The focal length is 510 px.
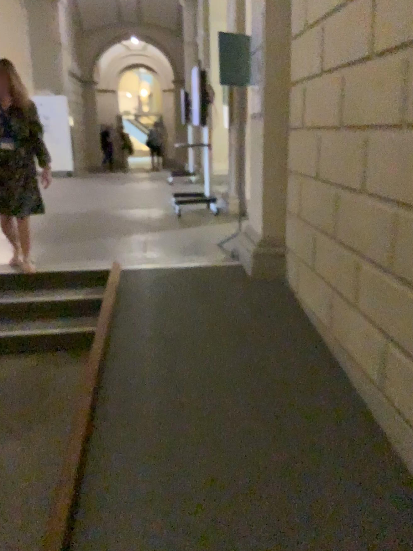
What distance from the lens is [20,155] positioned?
12.8 ft

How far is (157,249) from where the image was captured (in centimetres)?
457

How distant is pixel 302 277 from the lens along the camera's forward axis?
3290 millimetres

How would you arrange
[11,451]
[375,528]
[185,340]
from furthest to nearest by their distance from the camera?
[185,340]
[11,451]
[375,528]

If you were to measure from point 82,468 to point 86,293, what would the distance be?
1.94m

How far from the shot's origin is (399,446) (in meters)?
1.99

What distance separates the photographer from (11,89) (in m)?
3.85

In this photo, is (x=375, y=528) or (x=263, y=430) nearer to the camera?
(x=375, y=528)

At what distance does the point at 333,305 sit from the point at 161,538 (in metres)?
1.50

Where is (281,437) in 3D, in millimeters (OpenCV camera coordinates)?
(316, 677, 2140)

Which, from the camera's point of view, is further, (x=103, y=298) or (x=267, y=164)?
(x=267, y=164)

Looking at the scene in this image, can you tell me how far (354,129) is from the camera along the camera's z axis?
7.53ft

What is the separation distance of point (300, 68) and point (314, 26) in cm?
34

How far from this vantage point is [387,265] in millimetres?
2025

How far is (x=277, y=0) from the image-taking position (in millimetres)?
3274

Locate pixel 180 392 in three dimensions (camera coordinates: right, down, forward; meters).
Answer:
(-0.12, 0.56, 2.45)

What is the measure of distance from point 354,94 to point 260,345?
141cm

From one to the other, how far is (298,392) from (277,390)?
4.0 inches

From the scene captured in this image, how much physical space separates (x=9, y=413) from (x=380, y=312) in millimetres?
1980

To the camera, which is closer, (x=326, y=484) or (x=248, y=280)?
(x=326, y=484)

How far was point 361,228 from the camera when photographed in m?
2.28

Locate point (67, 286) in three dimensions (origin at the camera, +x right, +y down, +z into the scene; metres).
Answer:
(-1.10, 0.09, 4.02)

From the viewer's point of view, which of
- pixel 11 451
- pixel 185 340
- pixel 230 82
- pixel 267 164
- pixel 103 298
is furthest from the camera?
pixel 230 82
